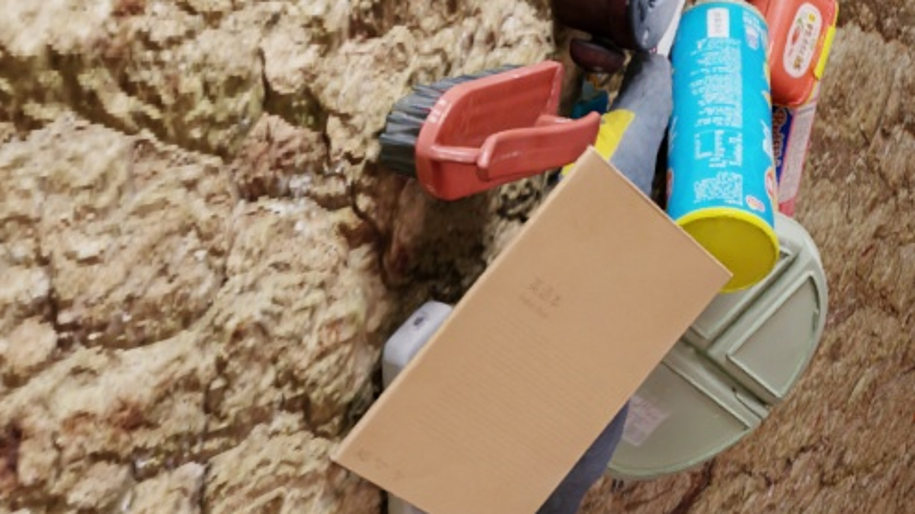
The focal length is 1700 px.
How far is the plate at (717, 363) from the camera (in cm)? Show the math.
Edges: (810, 236), (614, 478)
Physical span across the line of sight: about 21.5 cm
Span in pixels = sqrt((810 - 614)^2 + (478 - 236)^2) = 311 px
Depth = focal length * physical span / span in pixels = 1700 * 21.5 / 311 = 117.5 cm
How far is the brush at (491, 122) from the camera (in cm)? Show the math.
Edges: (400, 171), (592, 112)
Physical span across the line of sight: about 10.3 cm
Span in pixels = sqrt((592 - 400)^2 + (171 - 112)^2) = 201 px
Depth = focal length * physical span / span in pixels = 1700 * 10.3 / 201 = 87.1 cm
